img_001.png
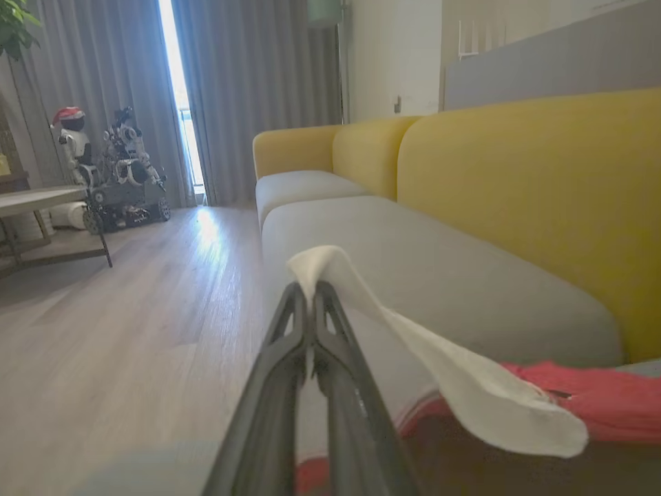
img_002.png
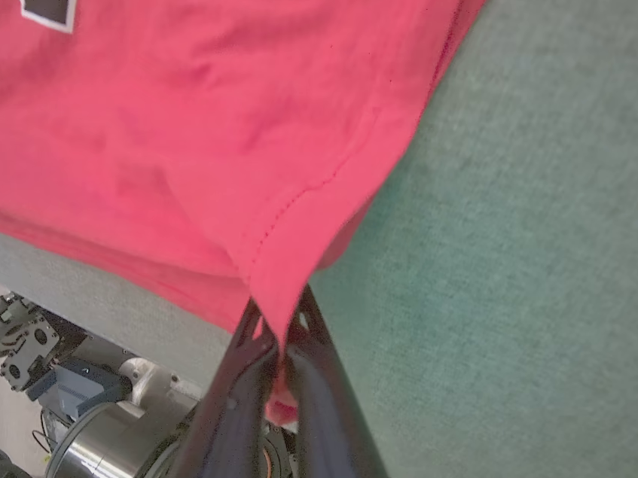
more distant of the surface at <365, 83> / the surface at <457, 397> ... the surface at <457, 397>
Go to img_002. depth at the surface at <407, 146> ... 0.4 feet
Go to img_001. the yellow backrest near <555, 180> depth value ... 2.4 feet
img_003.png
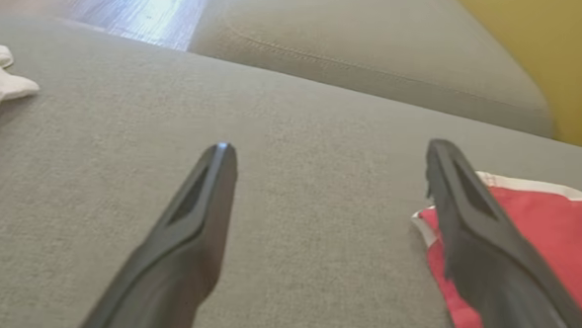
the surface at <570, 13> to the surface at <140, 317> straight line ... 3.0 feet
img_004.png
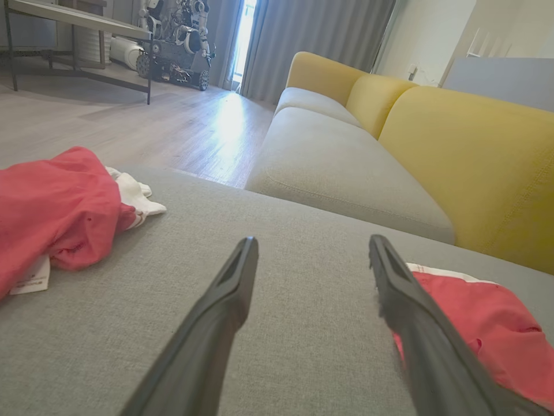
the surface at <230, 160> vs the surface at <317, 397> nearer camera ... the surface at <317, 397>
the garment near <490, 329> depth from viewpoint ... 0.8 feet
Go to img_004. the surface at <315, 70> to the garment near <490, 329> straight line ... 9.5 feet
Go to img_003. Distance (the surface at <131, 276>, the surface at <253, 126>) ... 1.0 feet
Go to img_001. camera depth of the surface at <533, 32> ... 4.8 feet
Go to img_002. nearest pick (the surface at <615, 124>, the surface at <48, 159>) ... the surface at <615, 124>
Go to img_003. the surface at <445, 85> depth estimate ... 2.2 feet
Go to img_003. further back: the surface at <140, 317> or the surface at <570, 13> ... the surface at <570, 13>
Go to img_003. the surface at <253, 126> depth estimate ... 1.2 feet
